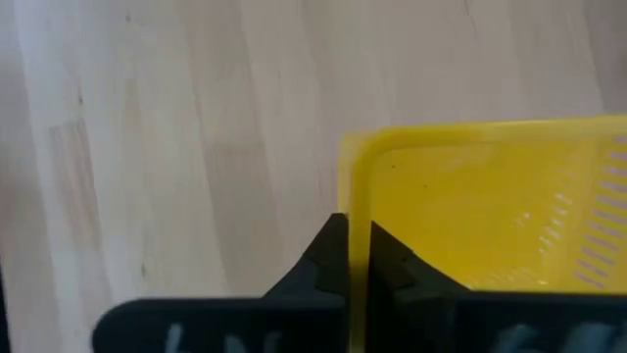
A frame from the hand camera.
[request] Please verify whether the lens is less than 200 millimeters from point (213, 121). Yes or no?
[reply] No.
[request] Which one's further back, point (345, 226) or point (315, 173)?
[reply] Point (315, 173).
[request] Is point (475, 30) more distant from the camera than 90 millimeters? Yes or no?
[reply] Yes.
[request] Range to point (25, 224)? A rough figure will do.
[reply] 255 millimeters.
[request] need distance point (356, 73) to point (217, 218)
A rough figure will do.
[reply] 150 millimeters.
[request] Point (356, 73) — depth? A rough figure will do.
[reply] 233 millimeters.
[request] Is the separation between point (217, 218) and the camera under 300 millimeters? Yes or no?
[reply] Yes.
